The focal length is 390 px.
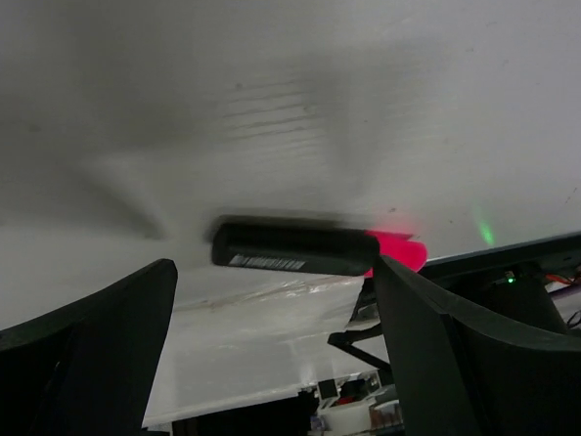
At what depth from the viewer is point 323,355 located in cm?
47.2

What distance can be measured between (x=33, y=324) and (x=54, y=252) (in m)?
0.07

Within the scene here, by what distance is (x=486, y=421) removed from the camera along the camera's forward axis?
0.07 meters

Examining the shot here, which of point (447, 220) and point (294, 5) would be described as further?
point (447, 220)

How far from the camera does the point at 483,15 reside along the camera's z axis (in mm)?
95

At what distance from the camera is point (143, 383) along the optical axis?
11.6 cm

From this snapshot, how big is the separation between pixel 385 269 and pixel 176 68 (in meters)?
0.09

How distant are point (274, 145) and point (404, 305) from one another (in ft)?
0.20

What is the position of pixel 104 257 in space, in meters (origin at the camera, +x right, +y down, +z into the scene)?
(-0.077, 0.016, 0.159)

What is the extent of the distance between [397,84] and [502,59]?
1.21 inches

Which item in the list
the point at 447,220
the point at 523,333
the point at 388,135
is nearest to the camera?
the point at 523,333

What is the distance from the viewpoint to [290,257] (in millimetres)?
166

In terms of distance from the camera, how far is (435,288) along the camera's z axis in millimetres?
106

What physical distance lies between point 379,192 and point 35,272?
146mm

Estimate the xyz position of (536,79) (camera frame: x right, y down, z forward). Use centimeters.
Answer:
(7.7, -4.3, 12.0)

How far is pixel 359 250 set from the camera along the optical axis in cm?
17.8

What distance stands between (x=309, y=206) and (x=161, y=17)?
0.09 metres

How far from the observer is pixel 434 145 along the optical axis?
139 millimetres

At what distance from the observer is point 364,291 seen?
0.28 metres

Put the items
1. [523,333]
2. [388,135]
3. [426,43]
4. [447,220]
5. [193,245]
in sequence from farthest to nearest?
1. [447,220]
2. [193,245]
3. [388,135]
4. [426,43]
5. [523,333]

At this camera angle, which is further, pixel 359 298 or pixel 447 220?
pixel 359 298

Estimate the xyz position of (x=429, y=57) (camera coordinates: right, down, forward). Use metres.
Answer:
(0.037, -0.043, 0.103)

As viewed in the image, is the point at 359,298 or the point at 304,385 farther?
the point at 304,385
